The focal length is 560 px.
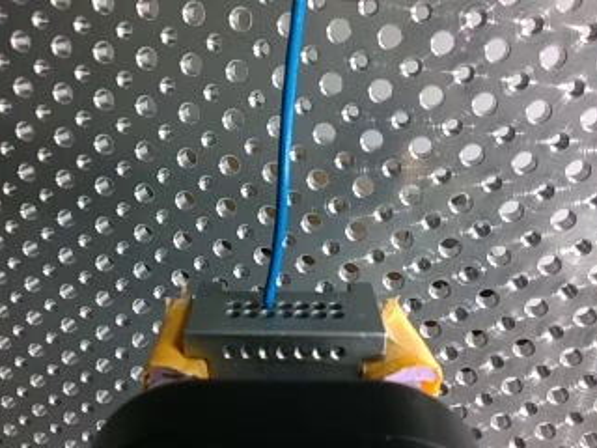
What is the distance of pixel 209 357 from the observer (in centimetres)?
11.7

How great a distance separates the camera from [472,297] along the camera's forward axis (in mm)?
249

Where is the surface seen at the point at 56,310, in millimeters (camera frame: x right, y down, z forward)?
(-128, 46, 293)

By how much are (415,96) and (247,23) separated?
0.074 metres

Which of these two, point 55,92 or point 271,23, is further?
point 55,92

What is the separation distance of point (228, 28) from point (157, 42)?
0.104 ft

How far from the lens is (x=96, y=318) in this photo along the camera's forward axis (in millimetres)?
289

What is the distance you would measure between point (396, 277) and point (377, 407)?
177mm

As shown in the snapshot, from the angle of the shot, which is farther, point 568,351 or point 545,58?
point 568,351

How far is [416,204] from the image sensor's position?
0.791ft

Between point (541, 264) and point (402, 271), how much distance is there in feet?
0.188

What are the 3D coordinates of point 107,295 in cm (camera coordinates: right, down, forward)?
(-9.9, 3.7, 28.7)

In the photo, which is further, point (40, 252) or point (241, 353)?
point (40, 252)

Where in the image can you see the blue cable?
(284, 159)

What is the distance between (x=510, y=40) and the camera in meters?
0.216

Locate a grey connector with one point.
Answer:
[284,316]

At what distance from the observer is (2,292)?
0.966 ft

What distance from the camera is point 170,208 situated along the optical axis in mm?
262

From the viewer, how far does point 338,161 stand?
0.793 feet
